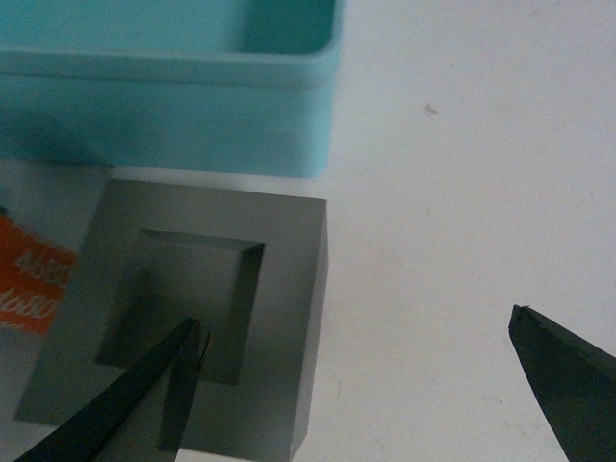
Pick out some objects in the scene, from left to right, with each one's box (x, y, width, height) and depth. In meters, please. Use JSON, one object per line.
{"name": "orange labeled package", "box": [0, 215, 75, 119], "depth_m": 0.169}
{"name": "gray square block", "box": [17, 180, 310, 281], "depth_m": 0.148}

